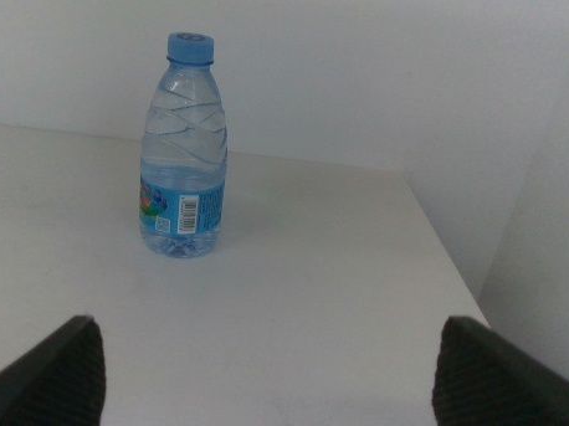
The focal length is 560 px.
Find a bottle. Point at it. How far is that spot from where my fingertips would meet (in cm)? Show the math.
Where the fingertips would meet: pixel (271, 356), depth ~ 11.9 cm
Bottle: pixel (185, 150), depth ~ 41.6 cm
Ahead = object depth - fingertip depth = 41.6 - 11.9 = 29.7 cm
Right of the fingertips ~ -4.5 cm
Down from the fingertips ~ -7.2 cm
Total distance = sqrt(ahead**2 + right**2 + down**2) = sqrt(29.7**2 + (-4.5)**2 + (-7.2)**2) = 30.9 cm
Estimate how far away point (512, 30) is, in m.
0.59
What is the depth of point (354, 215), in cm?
56.2
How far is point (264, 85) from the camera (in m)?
0.62
